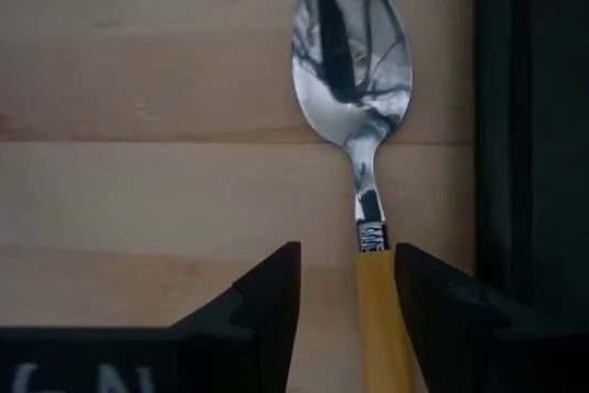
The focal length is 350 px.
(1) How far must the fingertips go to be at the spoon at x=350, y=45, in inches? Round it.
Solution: 3 inches
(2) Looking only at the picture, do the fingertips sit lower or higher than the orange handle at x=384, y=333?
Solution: higher
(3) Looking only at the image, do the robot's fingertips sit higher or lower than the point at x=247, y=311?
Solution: higher
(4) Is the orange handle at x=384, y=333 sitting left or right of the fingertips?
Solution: right
